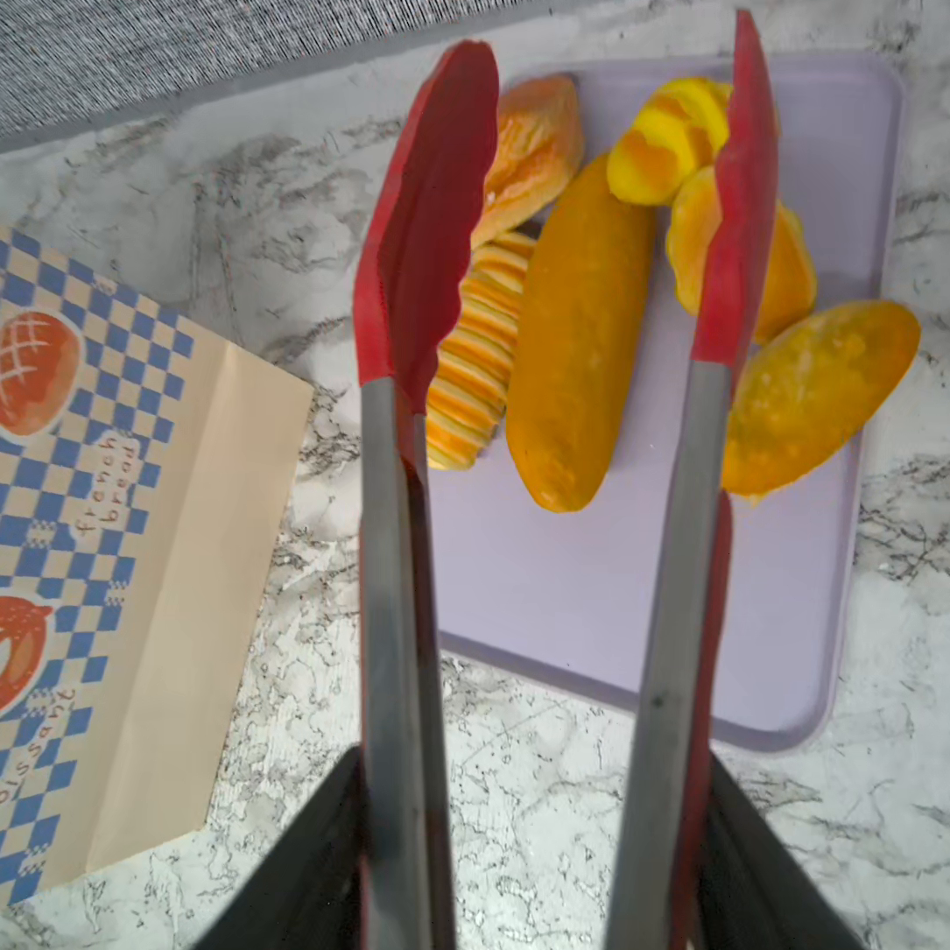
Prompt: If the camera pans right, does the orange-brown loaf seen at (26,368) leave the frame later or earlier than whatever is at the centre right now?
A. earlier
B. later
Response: A.

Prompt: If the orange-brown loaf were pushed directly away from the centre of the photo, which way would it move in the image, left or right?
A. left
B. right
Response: A.

